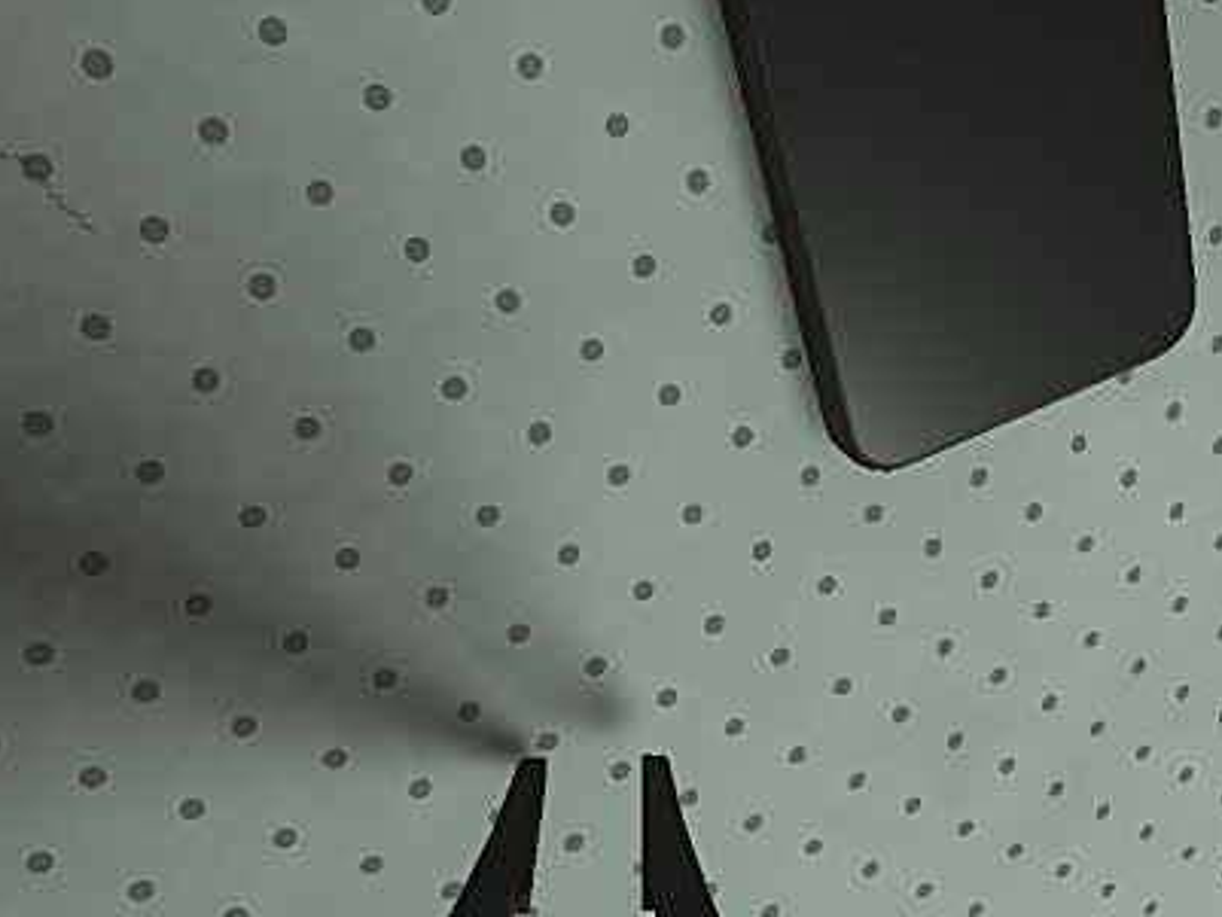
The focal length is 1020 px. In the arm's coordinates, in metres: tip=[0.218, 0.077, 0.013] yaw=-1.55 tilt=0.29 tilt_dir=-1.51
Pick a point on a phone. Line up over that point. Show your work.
Phone: at (949, 68)
Spot straight below the gripper: (586, 744)
Offset right in the picture ~ 0.056 m
Offset up in the picture ~ 0.107 m
Picture right, in the arm's axes = (cos(yaw), sin(yaw)) = (cos(-1.55), sin(-1.55)) = (0.021, -1.000)
Picture up, in the arm's axes = (-sin(yaw), cos(yaw)) = (1.000, 0.021)
Move = offset right * picture right + offset up * picture up = 0.056 * (0.021, -1.000) + 0.107 * (1.000, 0.021) = (0.108, -0.054) m
New position = tip + move = (0.218, 0.077) + (0.108, -0.054) = (0.326, 0.023) m
Length of the move = sqrt(0.108**2 + (-0.054)**2) = 0.121 m
Lined up before moving (within 0.02 m)? 0.121 >= 0.02, so no
